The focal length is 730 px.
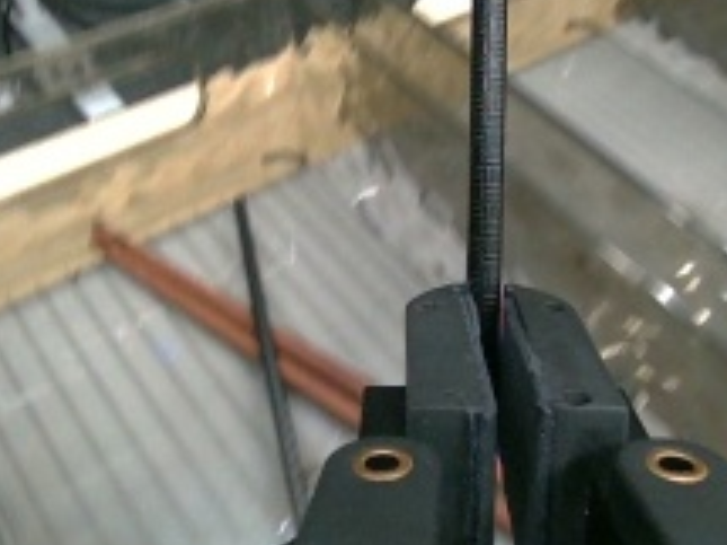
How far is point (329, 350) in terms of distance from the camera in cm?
24.6

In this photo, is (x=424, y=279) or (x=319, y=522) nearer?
(x=319, y=522)

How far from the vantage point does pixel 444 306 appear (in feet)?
0.349

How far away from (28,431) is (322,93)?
151 mm

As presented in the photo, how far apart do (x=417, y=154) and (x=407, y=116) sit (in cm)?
1.2

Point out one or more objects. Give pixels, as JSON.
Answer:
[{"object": "thin black chopstick", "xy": [481, 99]}]

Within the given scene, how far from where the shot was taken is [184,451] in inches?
8.78

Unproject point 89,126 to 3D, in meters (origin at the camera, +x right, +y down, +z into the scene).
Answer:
(-0.092, -0.049, 0.256)

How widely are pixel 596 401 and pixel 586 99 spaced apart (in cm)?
28.5

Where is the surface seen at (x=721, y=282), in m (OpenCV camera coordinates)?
(0.092, 0.003, 0.181)

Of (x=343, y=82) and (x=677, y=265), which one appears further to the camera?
(x=343, y=82)

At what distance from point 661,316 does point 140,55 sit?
178 mm

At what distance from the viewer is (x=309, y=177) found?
0.297 metres

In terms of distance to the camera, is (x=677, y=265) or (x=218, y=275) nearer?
(x=677, y=265)

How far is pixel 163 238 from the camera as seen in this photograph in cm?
27.7

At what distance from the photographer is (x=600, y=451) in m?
0.076

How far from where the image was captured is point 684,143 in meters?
0.316

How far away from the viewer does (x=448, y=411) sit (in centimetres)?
7.7
